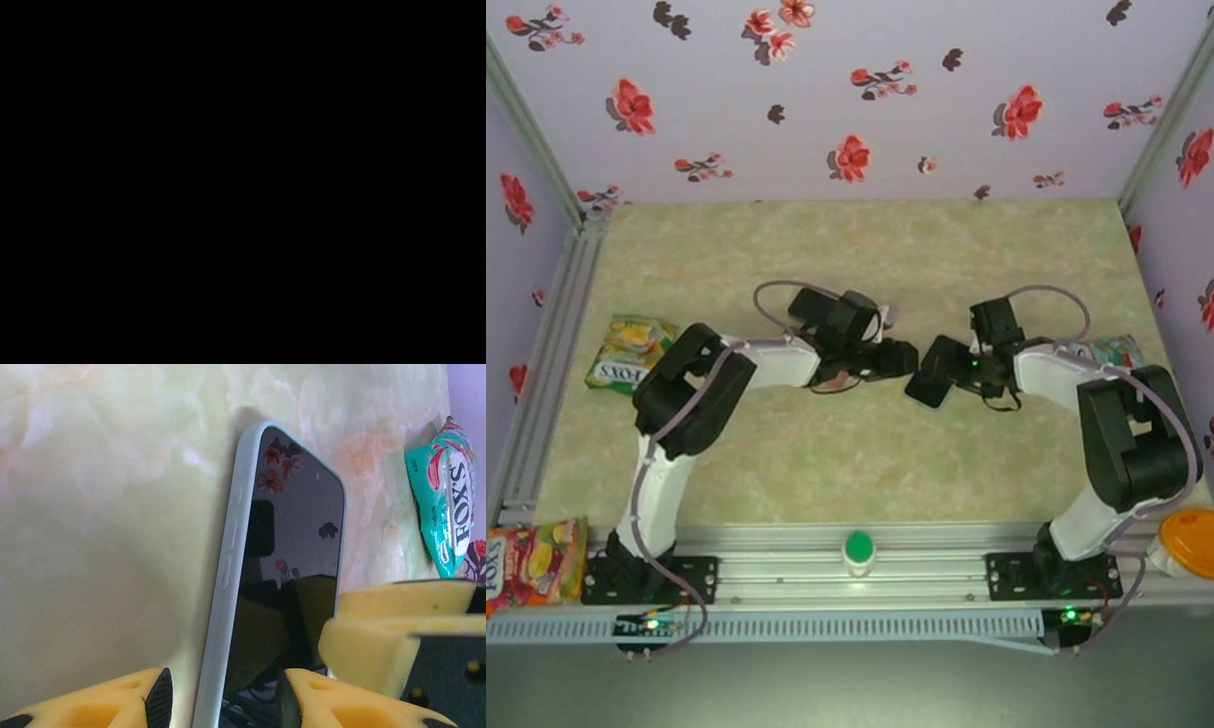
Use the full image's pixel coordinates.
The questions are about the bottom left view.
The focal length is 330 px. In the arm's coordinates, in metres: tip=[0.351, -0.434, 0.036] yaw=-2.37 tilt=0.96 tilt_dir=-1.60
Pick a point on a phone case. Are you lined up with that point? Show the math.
Phone case: at (230, 554)
Going straight down, the gripper lands at: (185, 654)
Error right in the image: about 0.012 m
Error up in the image: about 0.034 m
Image right, in the arm's axes = (cos(yaw), sin(yaw)) = (cos(-2.37), sin(-2.37)) = (-0.717, -0.697)
Image up, in the arm's axes = (-sin(yaw), cos(yaw)) = (0.697, -0.717)
Move = error right * image right + error up * image up = 0.012 * (-0.717, -0.697) + 0.034 * (0.697, -0.717) = (0.015, -0.033) m
Target = tip + move = (0.351, -0.434) + (0.015, -0.033) = (0.366, -0.467) m
Length of the move = sqrt(0.015^2 + (-0.033)^2) = 0.036 m
Lined up (within 0.02 m)? 0.036 >= 0.02, so no
